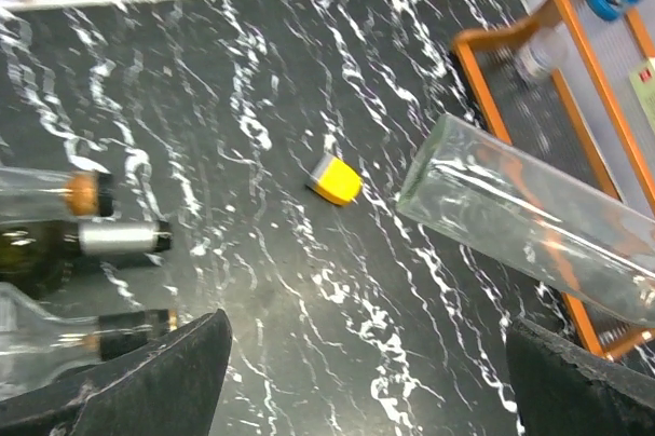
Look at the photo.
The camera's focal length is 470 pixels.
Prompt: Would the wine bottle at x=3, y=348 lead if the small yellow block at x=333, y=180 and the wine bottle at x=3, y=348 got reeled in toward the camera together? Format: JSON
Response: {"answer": "yes"}

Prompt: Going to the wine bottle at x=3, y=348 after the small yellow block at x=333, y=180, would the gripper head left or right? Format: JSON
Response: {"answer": "left"}

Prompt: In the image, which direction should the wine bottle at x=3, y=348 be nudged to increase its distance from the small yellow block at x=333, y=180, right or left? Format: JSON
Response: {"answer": "left"}

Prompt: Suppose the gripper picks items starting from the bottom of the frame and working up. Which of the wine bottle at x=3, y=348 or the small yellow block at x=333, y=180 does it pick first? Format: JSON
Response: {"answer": "the wine bottle"}

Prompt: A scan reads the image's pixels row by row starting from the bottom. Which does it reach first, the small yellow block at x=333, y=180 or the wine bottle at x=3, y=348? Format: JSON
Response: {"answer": "the wine bottle"}

